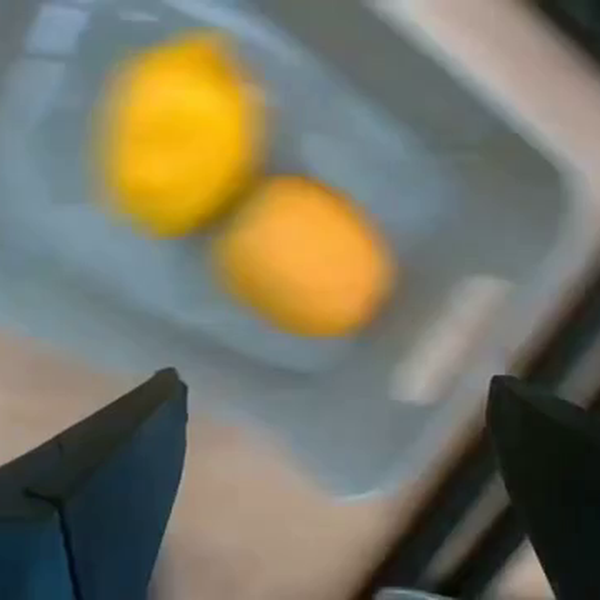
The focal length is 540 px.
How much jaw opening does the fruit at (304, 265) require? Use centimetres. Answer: 6.4 centimetres
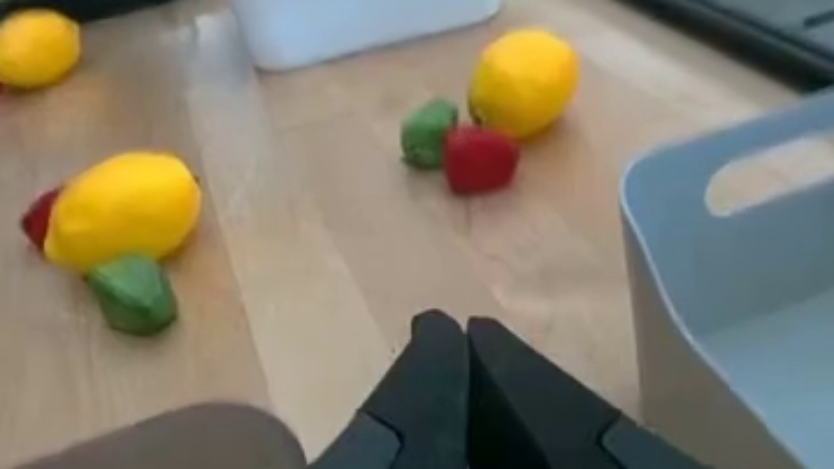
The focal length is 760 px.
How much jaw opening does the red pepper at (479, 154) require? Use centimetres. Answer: 3.3 centimetres
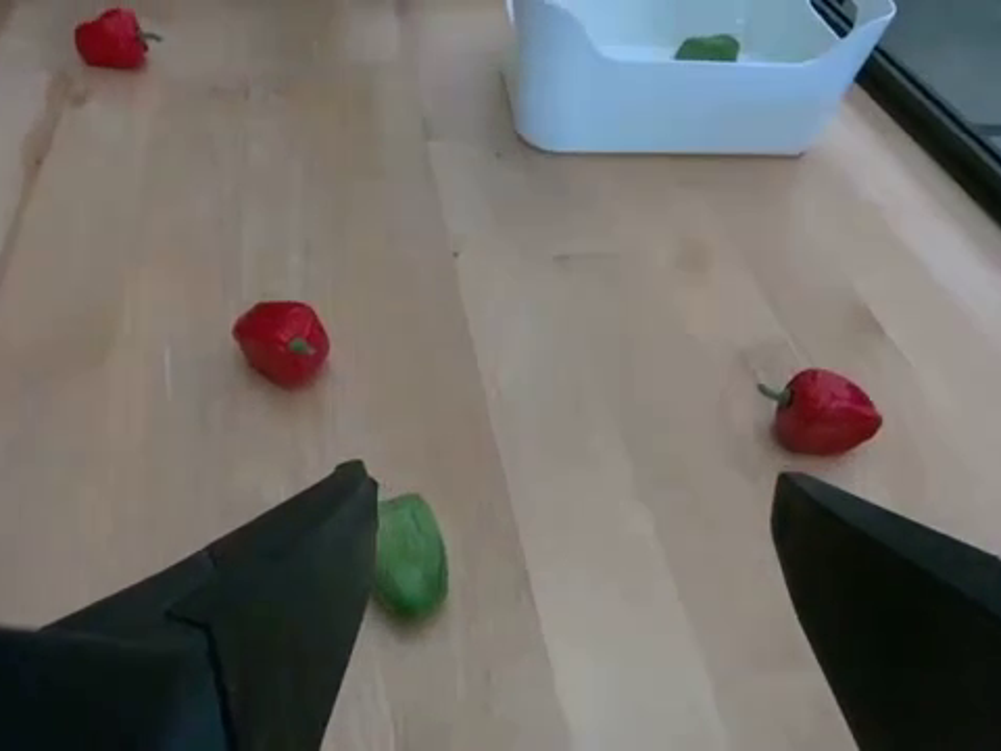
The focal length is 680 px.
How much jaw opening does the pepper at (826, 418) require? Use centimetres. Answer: 3.4 centimetres
